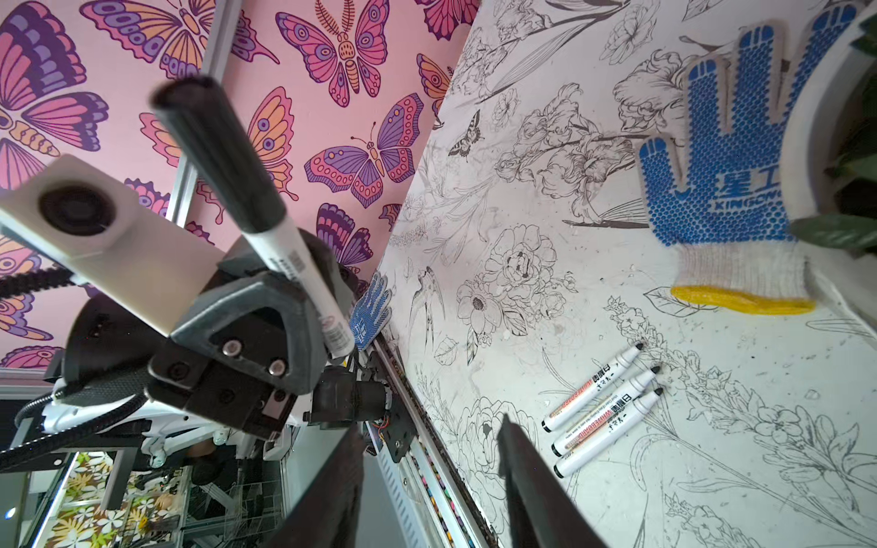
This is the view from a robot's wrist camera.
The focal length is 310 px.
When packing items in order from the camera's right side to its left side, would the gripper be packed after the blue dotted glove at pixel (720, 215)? yes
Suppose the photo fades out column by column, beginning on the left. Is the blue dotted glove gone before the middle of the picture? no
